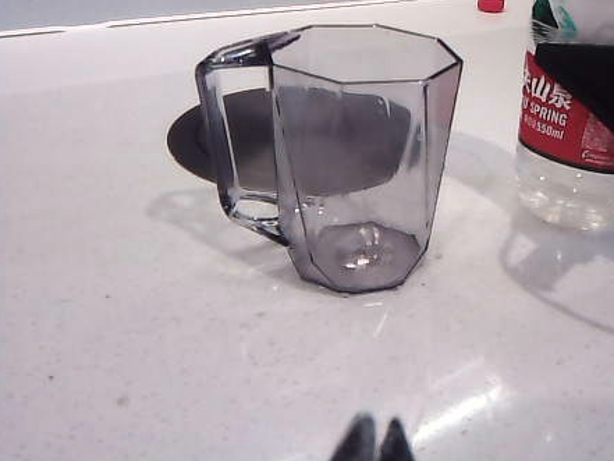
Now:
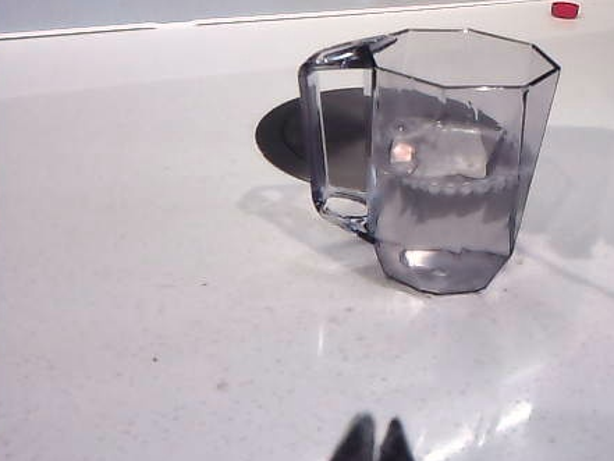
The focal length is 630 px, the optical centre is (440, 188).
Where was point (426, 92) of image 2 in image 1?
[328, 89]
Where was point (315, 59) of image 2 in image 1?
[213, 57]
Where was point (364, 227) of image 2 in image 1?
[276, 229]
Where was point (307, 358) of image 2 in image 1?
[214, 367]
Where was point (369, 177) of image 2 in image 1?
[279, 177]
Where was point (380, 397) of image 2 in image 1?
[291, 401]
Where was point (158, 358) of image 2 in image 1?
[54, 376]
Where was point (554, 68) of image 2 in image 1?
[456, 62]
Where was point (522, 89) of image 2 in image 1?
[422, 83]
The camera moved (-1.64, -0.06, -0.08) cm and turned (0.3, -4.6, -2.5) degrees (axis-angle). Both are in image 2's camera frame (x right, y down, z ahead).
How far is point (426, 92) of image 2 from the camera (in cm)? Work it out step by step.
Match in image 1: (328, 89)
Lens distortion: small
With the camera's turn undone = (328, 89) rotated by (-0.3, 4.6, 2.5) degrees = (384, 90)
Shift in x = 384 - 426 = -42 px
Pixels from centre = 384 - 440 = -56 px
Depth = (focal length * move right - pixels from centre * move ahead) / shift = (630 * (-1.64) - (-56) * (-0.08)) / (-42) = (-1033.2 - 4.48) / (-42) = -1037.68 / (-42) = 24.7 cm
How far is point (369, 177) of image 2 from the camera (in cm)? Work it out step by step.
Match in image 1: (279, 177)
Lens distortion: small
With the camera's turn undone = (279, 177) rotated by (-0.3, 4.6, 2.5) degrees = (332, 175)
Shift in x = 332 - 369 = -37 px
Pixels from centre = 332 - 440 = -108 px
Depth = (focal length * move right - pixels from centre * move ahead) / shift = (630 * (-1.64) - (-108) * (-0.08)) / (-37) = (-1033.2 - 8.64) / (-37) = -1041.84 / (-37) = 28.2 cm
